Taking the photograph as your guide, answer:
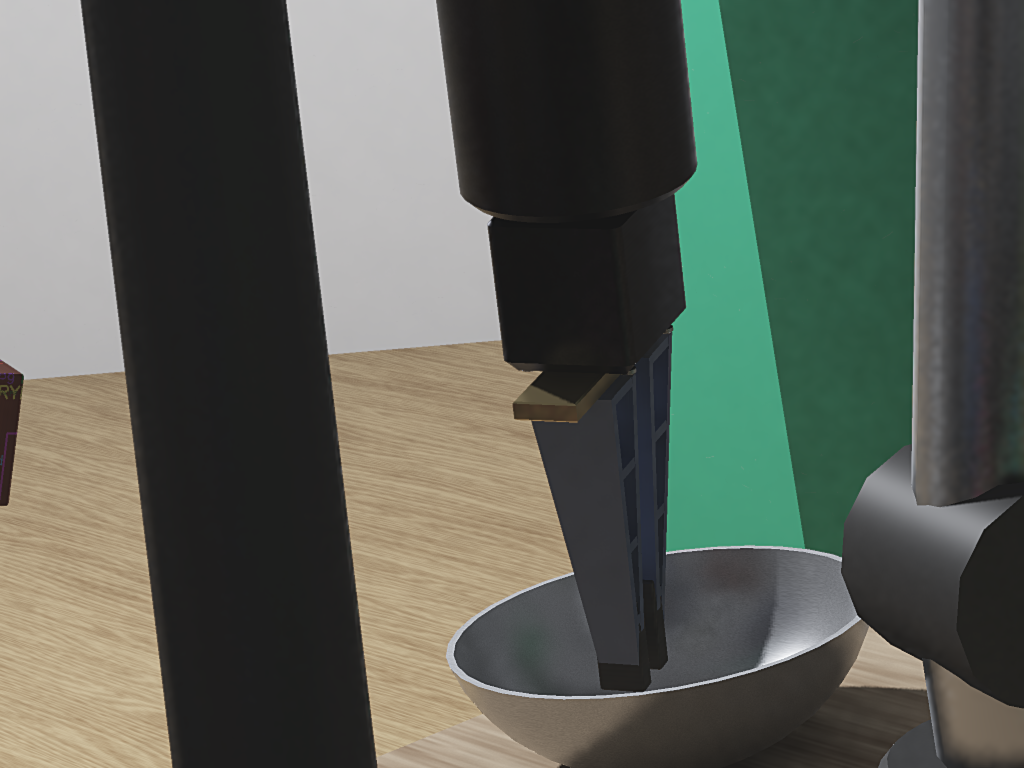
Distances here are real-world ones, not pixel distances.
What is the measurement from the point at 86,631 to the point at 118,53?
3.184 metres

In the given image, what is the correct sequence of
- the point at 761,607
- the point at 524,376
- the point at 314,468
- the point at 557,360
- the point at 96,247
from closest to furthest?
the point at 314,468 < the point at 557,360 < the point at 761,607 < the point at 524,376 < the point at 96,247

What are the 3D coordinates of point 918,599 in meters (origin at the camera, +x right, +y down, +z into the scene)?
(0.140, 0.074, 1.347)

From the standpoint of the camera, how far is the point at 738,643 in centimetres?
160.0

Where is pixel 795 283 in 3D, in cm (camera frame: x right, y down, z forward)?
(22.4, -8.0, 309.2)

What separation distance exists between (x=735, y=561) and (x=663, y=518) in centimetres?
38.9

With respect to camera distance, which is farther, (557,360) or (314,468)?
(557,360)

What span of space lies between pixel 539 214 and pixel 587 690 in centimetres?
48.5

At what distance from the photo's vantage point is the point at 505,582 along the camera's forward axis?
389.9cm

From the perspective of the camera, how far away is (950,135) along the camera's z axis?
4.343 feet

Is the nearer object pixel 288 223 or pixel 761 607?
pixel 288 223

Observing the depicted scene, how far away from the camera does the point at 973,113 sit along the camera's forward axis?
1317 millimetres

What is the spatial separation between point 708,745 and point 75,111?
3.558 m

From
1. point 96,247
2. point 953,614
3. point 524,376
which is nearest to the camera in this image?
point 953,614

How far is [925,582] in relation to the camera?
1.342 metres

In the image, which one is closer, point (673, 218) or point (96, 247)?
point (673, 218)

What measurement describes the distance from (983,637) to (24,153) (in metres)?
3.765

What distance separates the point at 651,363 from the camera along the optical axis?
3.929 feet

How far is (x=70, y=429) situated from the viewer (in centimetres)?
479.3

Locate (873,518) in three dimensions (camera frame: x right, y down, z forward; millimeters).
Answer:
(128, 48, 1383)

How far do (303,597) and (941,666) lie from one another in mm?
573

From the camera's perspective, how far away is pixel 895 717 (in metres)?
1.539

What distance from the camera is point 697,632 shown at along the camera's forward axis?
5.280 feet
